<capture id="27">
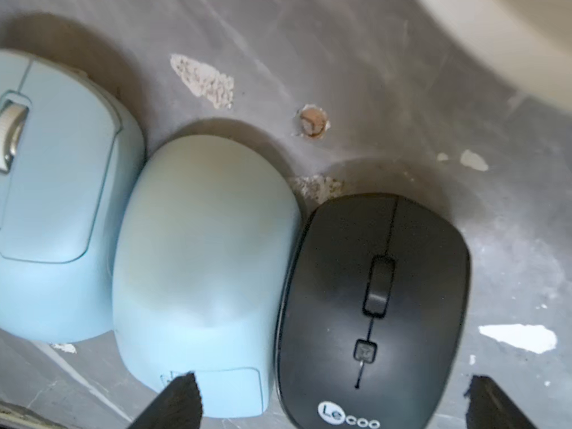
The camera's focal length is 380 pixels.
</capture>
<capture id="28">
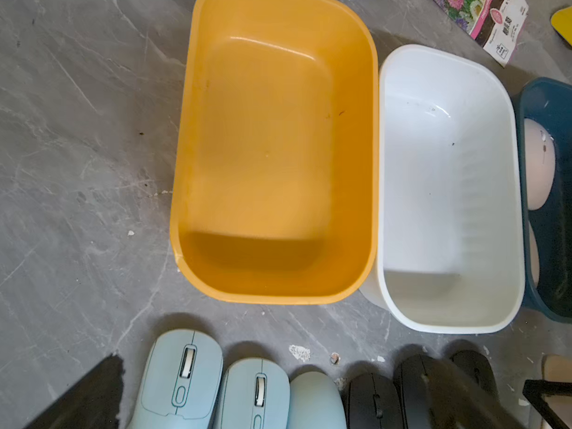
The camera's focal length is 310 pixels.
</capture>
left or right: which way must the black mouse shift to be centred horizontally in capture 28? Left
